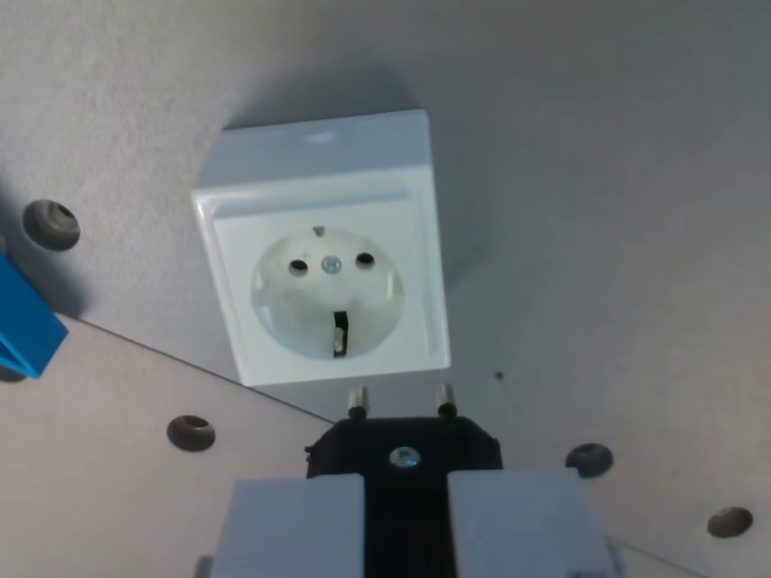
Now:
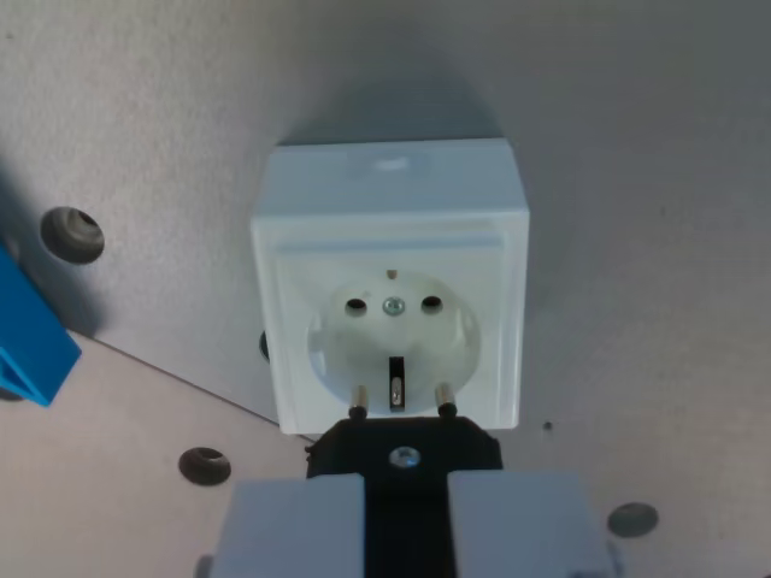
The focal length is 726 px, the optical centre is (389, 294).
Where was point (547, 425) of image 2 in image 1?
[498, 375]
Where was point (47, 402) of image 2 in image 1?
[37, 374]
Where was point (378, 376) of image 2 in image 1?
[324, 328]
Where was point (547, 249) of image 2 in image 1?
[477, 209]
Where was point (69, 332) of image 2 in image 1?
[56, 315]
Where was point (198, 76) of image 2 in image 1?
[146, 73]
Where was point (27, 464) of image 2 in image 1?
[30, 440]
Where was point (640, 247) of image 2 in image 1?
[561, 201]
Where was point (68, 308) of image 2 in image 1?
[53, 293]
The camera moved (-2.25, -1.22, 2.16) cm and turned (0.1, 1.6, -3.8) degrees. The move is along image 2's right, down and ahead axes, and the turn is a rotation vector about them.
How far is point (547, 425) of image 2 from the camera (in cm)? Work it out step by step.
Same point in image 1: (498, 375)
Lens distortion: small
Corrected for the turn = (498, 375) rotated by (-0.1, -1.6, 3.8) degrees = (472, 382)
Shift in x = 472 - 547 = -75 px
Pixels from centre = 472 - 389 = 83 px
Depth = (focal length · move right - pixels from centre · move ahead) / shift = (726 · (-2.25) - 83 · 2.16) / (-75) = (-1633.5 - 179.28) / (-75) = -1812.78 / (-75) = 24.2 cm
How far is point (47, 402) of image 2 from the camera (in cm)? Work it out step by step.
Same point in image 1: (37, 374)
Lens distortion: small
Corrected for the turn = (37, 374) rotated by (-0.1, -1.6, 3.8) degrees = (7, 352)
Shift in y = 352 - 402 = -50 px
Pixels from centre = 352 - 294 = 58 px
Depth = (focal length · move down - pixels from centre · move ahead) / shift = (726 · (-1.22) - 58 · 2.16) / (-50) = (-885.72 - 125.28) / (-50) = -1011 / (-50) = 20.2 cm
